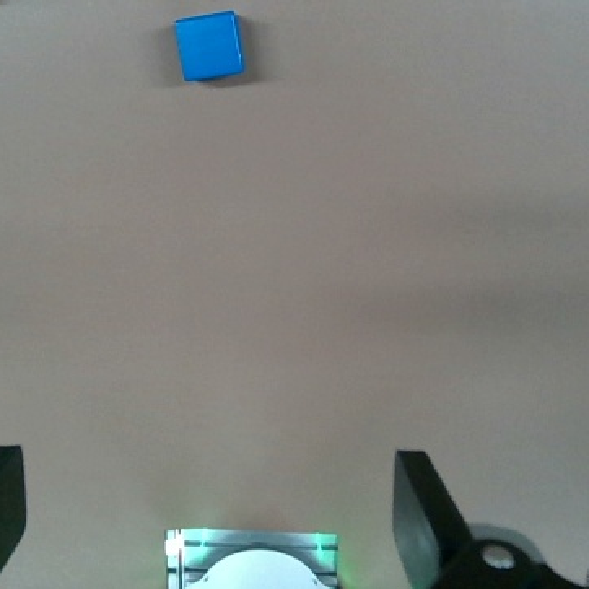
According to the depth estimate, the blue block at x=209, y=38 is 0.501 metres from the camera.
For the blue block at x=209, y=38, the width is 0.050 metres.
